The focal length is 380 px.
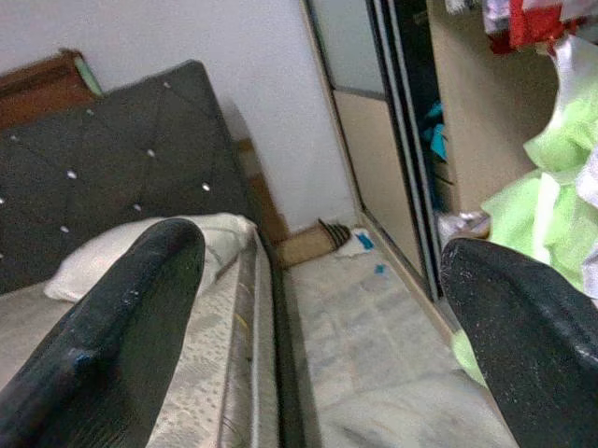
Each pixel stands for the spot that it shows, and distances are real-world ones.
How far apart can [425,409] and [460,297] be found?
2.867 ft

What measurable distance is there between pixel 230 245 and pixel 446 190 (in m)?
0.565

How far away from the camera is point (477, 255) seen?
0.285 ft

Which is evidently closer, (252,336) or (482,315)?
(482,315)

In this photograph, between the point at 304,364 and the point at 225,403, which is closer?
the point at 225,403

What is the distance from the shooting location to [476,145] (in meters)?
0.766

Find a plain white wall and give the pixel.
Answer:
(187, 56)

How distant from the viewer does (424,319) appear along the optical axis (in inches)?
42.20

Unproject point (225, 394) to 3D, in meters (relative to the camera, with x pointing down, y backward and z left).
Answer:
(0.280, -0.619, 0.125)

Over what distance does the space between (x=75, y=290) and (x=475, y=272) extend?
1.194 metres

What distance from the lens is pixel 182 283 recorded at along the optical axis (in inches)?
3.40

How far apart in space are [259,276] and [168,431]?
52.7 cm

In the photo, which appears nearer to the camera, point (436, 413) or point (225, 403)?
point (225, 403)

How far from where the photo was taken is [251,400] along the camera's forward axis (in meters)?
0.671

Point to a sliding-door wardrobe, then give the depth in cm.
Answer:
(392,141), 94.2 cm

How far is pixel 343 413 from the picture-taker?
889mm

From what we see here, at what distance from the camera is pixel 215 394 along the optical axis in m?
0.619

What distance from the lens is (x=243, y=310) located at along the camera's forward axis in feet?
2.812

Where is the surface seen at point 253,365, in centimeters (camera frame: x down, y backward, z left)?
(28.2, -75.4, 9.6)
